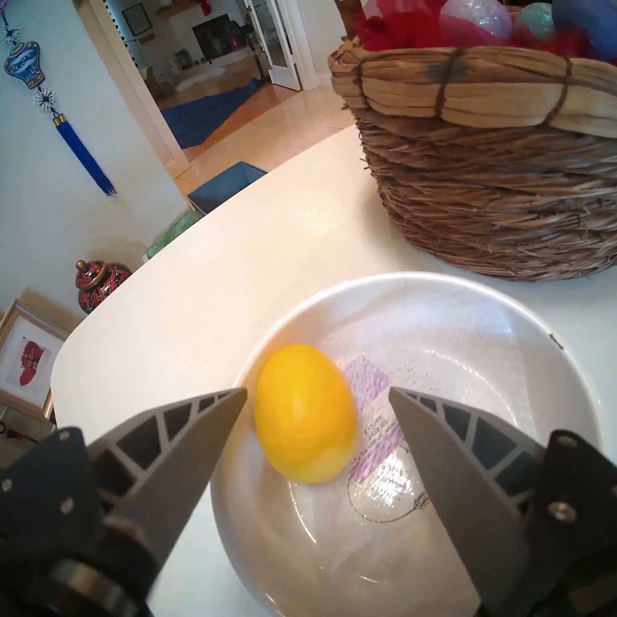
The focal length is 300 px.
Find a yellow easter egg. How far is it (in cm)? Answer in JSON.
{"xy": [304, 414], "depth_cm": 10.7}
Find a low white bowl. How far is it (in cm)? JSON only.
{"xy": [565, 367], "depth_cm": 10.1}
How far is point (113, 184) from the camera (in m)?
1.055
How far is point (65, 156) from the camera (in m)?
0.887
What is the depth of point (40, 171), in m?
0.837
